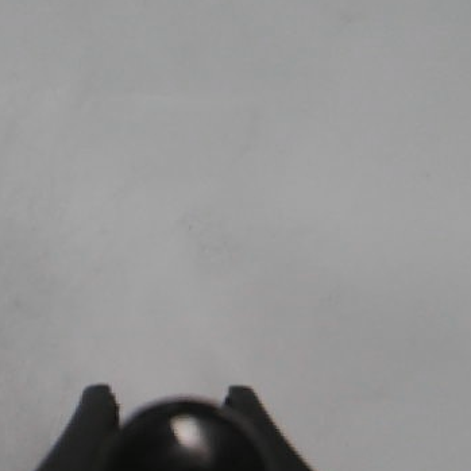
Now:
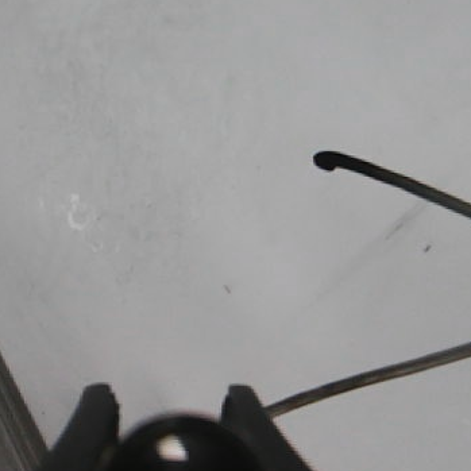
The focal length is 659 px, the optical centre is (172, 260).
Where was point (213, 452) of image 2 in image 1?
on the gripper
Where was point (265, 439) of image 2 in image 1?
on the gripper
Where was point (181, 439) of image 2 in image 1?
on the gripper
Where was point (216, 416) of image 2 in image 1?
on the gripper
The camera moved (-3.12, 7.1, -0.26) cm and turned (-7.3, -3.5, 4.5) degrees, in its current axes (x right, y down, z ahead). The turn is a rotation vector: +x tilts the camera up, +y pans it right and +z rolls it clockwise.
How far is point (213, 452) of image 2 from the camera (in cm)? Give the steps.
Same point in image 1: it moves with the camera, so can't triangulate
Depth by eye ≈ 8.5 cm
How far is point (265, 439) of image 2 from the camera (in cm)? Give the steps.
Same point in image 1: it moves with the camera, so can't triangulate
Depth by eye ≈ 9.3 cm
